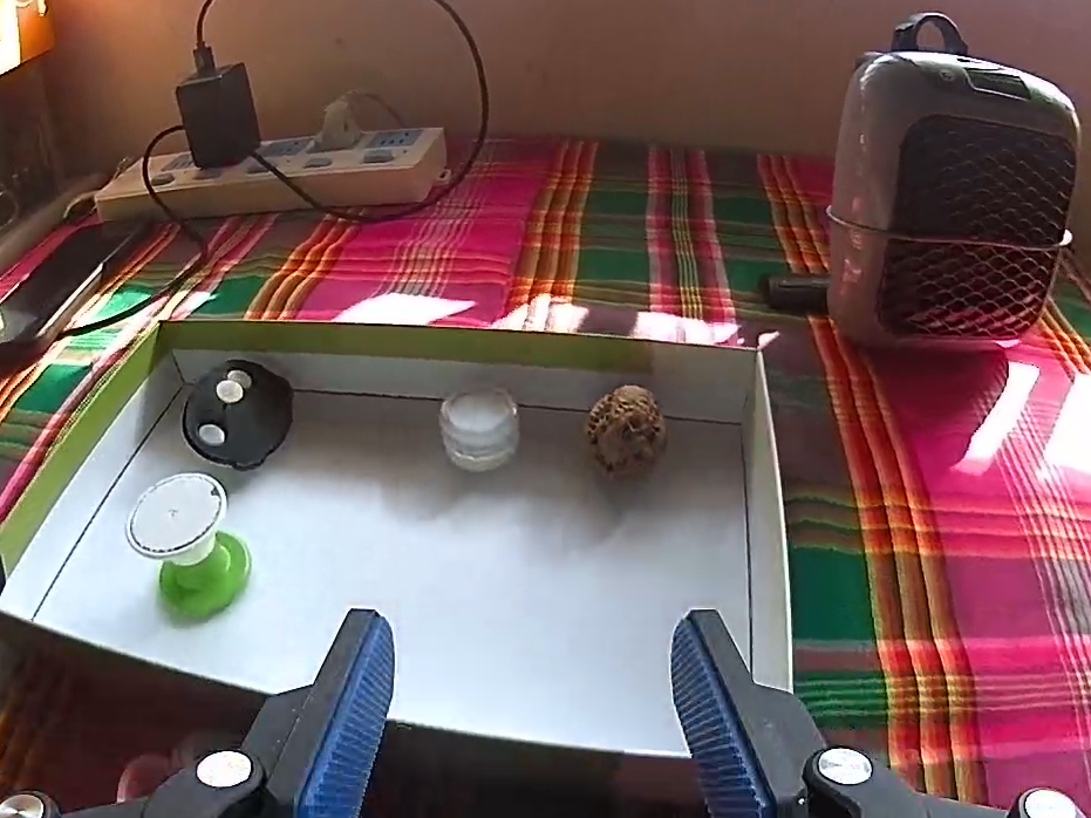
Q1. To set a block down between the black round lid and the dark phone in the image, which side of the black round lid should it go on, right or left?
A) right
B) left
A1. B) left

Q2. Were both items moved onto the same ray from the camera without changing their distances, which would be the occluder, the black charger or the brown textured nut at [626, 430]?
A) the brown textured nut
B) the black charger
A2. A) the brown textured nut

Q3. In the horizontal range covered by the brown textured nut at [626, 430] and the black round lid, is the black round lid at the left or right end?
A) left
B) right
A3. A) left

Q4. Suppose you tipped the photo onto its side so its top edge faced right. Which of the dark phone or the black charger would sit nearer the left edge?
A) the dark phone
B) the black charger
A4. A) the dark phone

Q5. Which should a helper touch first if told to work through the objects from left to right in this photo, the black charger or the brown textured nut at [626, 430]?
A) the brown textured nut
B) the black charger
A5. B) the black charger

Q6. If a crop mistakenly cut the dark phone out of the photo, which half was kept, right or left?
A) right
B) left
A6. A) right

